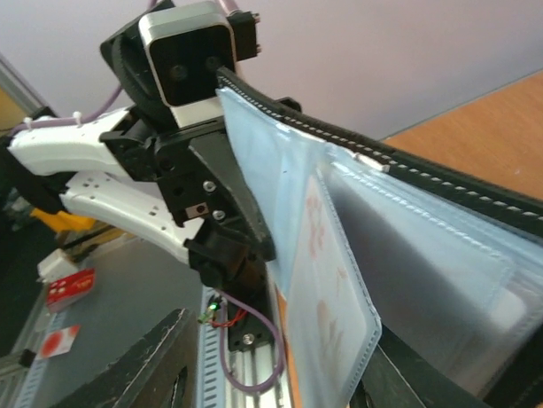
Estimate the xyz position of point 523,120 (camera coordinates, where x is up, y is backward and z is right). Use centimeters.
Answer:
(13.7, -56.6, 41.2)

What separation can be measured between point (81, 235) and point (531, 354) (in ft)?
3.374

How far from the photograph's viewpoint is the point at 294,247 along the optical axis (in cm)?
13.7

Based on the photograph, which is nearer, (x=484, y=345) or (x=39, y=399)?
(x=484, y=345)

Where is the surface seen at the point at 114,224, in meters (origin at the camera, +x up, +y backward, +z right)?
(-0.029, -0.482, -0.219)

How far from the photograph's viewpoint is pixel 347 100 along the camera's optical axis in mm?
705

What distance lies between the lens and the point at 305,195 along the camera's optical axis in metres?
0.116

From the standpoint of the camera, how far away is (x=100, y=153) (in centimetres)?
34.7

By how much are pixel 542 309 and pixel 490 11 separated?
0.747 m

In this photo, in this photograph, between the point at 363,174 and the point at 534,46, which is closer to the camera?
the point at 363,174

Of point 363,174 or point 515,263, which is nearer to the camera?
point 515,263

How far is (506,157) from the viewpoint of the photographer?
1.736 ft

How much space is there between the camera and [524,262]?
0.071 meters

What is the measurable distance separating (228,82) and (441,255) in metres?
0.108

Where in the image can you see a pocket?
[292, 192]

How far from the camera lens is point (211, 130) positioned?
197mm

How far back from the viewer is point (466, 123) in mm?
616

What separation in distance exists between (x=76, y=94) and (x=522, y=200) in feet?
2.371
